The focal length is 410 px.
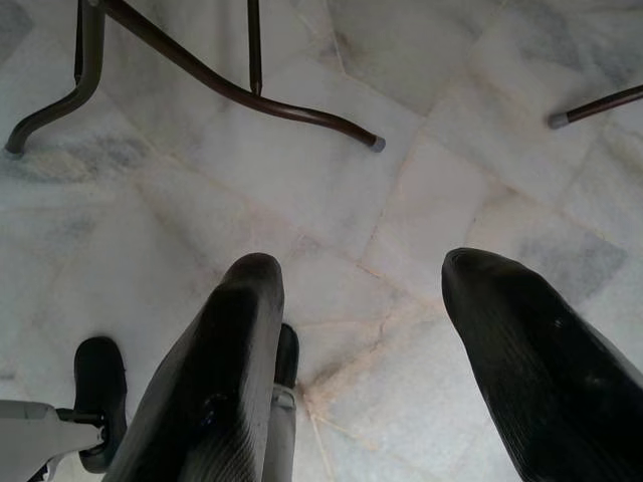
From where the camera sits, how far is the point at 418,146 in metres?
0.707

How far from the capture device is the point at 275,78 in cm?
72.2

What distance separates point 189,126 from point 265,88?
149 millimetres

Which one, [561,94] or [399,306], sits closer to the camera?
[399,306]

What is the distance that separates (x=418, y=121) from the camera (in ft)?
2.348

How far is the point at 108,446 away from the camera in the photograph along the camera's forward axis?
57.2cm

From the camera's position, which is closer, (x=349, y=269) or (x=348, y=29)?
(x=349, y=269)

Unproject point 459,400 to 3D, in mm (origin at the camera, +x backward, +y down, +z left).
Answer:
(-634, 253, -216)

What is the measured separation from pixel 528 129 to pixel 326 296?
469 mm

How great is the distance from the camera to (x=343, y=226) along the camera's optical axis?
0.677 m

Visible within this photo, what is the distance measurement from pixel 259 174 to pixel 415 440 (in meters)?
0.492

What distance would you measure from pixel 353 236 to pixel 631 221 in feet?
1.580

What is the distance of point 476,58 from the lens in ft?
2.459

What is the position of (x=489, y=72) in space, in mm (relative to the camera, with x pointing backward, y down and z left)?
(-744, -305, -310)

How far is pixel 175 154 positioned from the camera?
2.276ft

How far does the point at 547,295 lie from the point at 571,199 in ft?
2.451

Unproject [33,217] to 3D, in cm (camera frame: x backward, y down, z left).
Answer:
(-67.3, -3.5, 47.9)

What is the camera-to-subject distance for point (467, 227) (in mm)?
684

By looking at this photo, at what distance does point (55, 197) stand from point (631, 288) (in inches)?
38.39

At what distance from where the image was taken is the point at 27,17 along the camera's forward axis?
2.457ft
